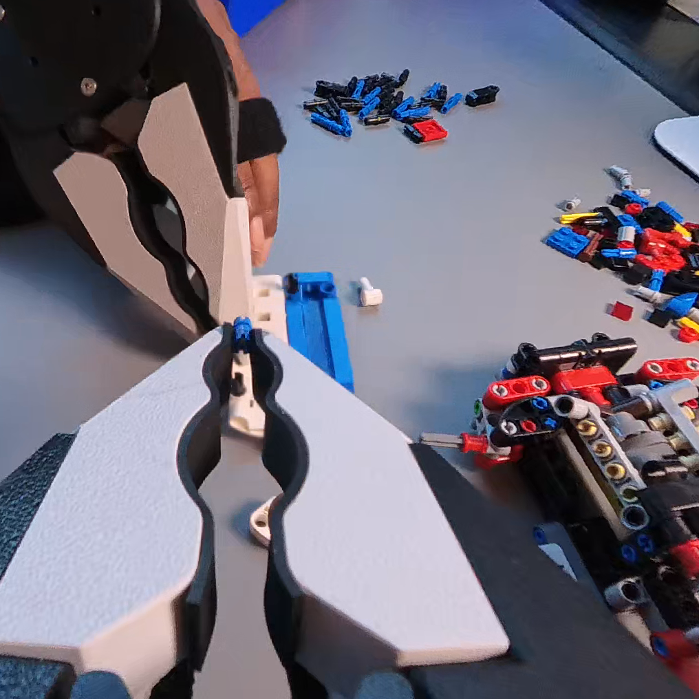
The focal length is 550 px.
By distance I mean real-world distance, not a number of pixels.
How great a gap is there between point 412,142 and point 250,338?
0.278 m

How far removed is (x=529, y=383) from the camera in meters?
0.219

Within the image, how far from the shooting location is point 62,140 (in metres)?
0.195

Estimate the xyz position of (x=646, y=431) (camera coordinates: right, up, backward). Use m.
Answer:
(0.096, -0.029, -0.206)

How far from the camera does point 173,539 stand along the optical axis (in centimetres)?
7.2

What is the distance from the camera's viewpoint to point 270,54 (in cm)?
42.5

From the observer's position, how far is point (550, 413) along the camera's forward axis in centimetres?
21.1

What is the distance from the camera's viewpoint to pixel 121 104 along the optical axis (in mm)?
203

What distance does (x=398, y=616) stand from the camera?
0.067 meters

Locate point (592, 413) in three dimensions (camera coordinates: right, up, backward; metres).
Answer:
(0.078, -0.023, -0.203)

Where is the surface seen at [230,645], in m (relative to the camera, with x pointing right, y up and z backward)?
(-0.038, -0.093, -0.163)

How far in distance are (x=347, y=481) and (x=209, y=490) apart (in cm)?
12.3

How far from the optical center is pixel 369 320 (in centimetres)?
26.5

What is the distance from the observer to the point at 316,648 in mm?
70
